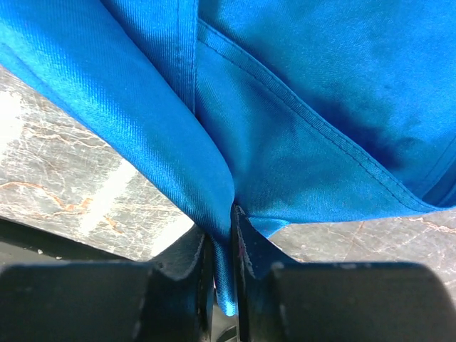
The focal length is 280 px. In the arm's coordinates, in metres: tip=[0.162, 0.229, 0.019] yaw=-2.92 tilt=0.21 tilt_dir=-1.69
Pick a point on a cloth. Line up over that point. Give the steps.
Cloth: pixel (300, 112)
Where the gripper would land: (223, 210)
Gap right in the image ≈ 0.034 m
Gap up in the image ≈ 0.055 m
Image right, in the arm's axes = (cos(yaw), sin(yaw)) = (cos(-2.92), sin(-2.92)) = (-0.976, -0.220)
Image up, in the arm's axes = (-sin(yaw), cos(yaw)) = (0.220, -0.976)
Move = gap right × image right + gap up × image up = 0.034 × (-0.976, -0.220) + 0.055 × (0.220, -0.976) = (-0.021, -0.061) m
Target = tip + move = (0.162, 0.229) + (-0.021, -0.061) = (0.141, 0.168) m
Distance to move = √((-0.021)² + (-0.061)²) = 0.065 m
Lined up before the move (within 0.02 m)? 0.065 ≥ 0.02, so no
